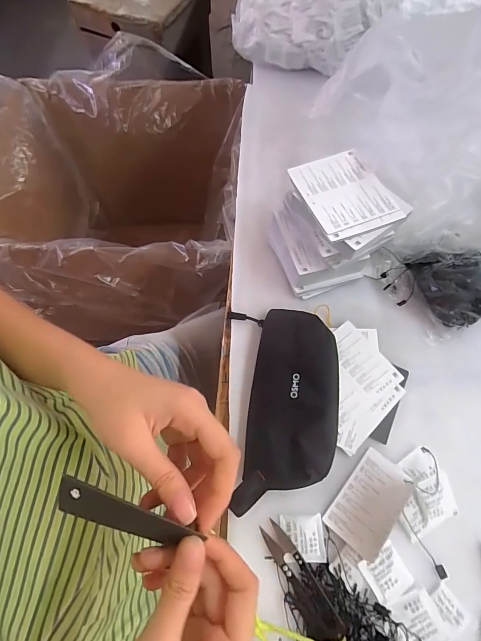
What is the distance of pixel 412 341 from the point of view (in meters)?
0.414

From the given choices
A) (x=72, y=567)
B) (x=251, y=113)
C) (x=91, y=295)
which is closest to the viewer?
(x=72, y=567)

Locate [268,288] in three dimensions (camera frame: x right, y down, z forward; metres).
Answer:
(0.036, -0.042, 0.443)

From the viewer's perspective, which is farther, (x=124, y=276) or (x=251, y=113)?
(x=124, y=276)

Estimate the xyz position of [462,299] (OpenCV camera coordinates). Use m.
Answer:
(0.251, -0.025, 0.394)

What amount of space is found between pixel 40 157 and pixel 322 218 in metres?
0.928

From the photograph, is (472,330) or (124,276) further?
(124,276)

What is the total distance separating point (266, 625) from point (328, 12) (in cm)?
80.2

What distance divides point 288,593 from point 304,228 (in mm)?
370

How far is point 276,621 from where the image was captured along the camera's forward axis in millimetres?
312

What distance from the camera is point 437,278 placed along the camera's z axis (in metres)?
0.390

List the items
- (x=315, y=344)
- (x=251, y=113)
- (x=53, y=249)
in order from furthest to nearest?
(x=53, y=249)
(x=251, y=113)
(x=315, y=344)

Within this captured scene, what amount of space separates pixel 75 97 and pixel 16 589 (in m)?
0.988

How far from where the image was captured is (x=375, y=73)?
0.411 meters

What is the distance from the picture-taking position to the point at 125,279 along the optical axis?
722 mm

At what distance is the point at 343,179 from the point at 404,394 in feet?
0.827

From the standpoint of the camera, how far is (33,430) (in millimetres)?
241

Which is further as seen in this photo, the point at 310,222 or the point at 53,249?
the point at 53,249

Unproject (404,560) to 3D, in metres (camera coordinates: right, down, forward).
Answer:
(0.155, 0.227, 0.332)

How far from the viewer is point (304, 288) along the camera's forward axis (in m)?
0.432

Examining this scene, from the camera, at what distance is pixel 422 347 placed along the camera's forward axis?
412mm

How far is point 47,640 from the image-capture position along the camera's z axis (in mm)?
245

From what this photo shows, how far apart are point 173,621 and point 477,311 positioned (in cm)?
41.4
